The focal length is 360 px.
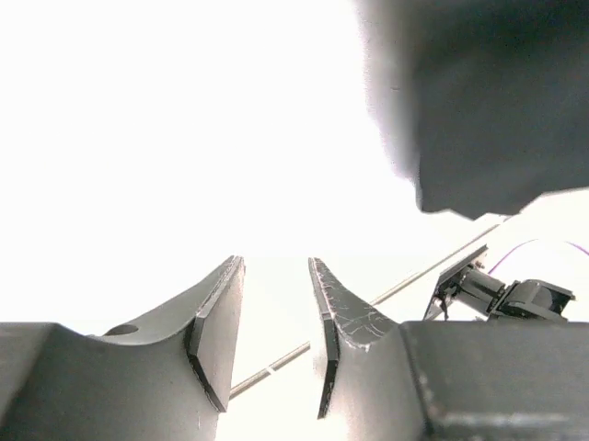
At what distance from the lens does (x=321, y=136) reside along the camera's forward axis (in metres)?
0.223

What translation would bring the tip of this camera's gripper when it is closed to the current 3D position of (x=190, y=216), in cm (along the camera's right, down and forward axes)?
(-4.5, -2.1, 3.6)

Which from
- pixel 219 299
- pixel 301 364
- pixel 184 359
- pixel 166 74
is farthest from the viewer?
pixel 301 364

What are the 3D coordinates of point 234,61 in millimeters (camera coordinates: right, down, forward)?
(-24, -74, 164)

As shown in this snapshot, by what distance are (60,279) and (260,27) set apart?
14.3 cm

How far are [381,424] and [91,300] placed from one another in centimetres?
15.7

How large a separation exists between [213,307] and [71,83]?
0.096 metres

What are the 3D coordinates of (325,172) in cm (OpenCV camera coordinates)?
(2.5, -3.4, 24.1)

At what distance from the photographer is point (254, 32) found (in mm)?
163

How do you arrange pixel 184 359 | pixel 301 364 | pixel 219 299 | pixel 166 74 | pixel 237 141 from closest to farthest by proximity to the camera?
pixel 184 359 → pixel 219 299 → pixel 166 74 → pixel 237 141 → pixel 301 364

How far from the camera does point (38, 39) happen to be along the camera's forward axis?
0.384 feet

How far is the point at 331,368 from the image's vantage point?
0.081 meters

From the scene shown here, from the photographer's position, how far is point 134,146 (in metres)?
0.151

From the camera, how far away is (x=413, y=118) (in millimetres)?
255

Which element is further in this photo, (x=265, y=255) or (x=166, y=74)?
(x=265, y=255)

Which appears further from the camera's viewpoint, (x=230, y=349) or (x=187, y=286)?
(x=187, y=286)

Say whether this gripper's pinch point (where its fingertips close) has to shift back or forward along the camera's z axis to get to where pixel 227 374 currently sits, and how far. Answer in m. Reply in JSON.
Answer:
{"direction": "back", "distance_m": 0.026}

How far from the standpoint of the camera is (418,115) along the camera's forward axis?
0.253 metres

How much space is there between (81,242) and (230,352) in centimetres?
8.1

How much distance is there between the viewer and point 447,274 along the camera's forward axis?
1.738ft

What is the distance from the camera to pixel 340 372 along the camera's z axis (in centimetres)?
6.9

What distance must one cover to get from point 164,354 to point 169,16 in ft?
0.422

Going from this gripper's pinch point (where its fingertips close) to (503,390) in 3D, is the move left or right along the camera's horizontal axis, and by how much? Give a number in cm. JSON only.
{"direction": "right", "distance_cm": 2.4}

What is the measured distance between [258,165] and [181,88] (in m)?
0.061

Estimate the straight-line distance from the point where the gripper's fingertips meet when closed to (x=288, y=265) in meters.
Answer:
0.112

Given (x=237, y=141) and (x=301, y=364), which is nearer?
(x=237, y=141)

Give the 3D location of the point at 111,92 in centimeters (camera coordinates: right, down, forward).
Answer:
(-6.7, -5.0, 13.7)
